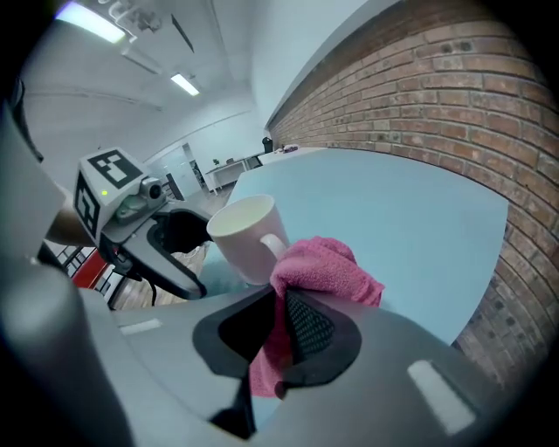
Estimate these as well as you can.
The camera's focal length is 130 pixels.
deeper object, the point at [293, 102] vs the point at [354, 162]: The point at [293, 102]
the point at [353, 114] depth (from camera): 60.9 centimeters
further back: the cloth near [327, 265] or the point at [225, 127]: The point at [225, 127]
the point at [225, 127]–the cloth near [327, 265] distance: 463.8 centimeters
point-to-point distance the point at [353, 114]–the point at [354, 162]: 42.0 centimeters
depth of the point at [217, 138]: 341.2 centimeters
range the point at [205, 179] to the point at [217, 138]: 136.2 centimeters
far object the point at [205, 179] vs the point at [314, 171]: The point at [205, 179]
